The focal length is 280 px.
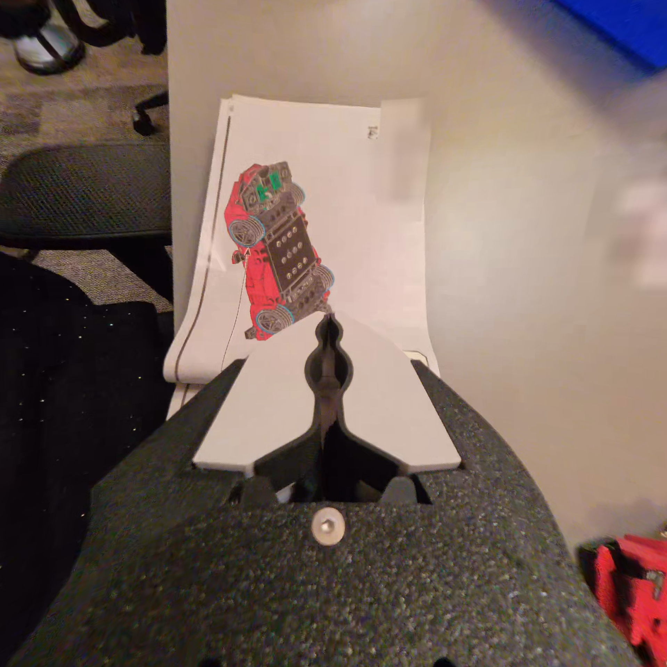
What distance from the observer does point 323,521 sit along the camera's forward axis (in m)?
0.05

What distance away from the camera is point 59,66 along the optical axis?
1.13m

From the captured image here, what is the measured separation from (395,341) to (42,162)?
0.32m

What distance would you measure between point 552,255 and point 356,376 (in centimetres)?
16.4

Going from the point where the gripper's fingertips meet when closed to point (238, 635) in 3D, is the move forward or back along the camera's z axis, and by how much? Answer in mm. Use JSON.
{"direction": "back", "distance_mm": 106}

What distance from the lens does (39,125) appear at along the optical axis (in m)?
1.07

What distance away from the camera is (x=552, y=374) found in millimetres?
154

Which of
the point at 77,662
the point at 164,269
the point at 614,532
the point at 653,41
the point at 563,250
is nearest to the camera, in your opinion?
the point at 77,662

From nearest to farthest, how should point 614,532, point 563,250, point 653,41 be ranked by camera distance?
point 614,532 < point 563,250 < point 653,41

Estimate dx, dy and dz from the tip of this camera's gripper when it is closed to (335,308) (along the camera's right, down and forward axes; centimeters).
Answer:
(0.3, -0.5, 0.8)

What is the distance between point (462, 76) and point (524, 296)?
0.17 metres

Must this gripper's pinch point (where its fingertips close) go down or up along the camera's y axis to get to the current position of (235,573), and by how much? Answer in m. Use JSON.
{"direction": "down", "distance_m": 0.047}

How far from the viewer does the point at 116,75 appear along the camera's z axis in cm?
114.0

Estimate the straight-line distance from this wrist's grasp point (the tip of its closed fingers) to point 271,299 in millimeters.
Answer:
34

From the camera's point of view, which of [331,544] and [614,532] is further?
[614,532]

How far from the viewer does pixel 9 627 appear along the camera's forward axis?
0.402ft

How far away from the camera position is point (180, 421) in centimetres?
7.3

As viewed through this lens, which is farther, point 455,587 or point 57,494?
point 57,494

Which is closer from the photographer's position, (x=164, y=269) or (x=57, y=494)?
(x=57, y=494)

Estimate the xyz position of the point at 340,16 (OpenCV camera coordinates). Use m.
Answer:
(0.005, -0.245, 0.216)

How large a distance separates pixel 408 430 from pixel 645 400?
17.0 centimetres

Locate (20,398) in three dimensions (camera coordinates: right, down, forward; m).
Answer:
(-0.162, 0.034, 0.145)

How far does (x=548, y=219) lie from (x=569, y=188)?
3.1cm

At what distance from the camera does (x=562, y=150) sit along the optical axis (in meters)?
0.19

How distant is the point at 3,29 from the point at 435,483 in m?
0.32

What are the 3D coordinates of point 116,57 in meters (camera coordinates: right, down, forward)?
(-0.906, -1.154, 1.168)

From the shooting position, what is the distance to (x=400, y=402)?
3.17 inches
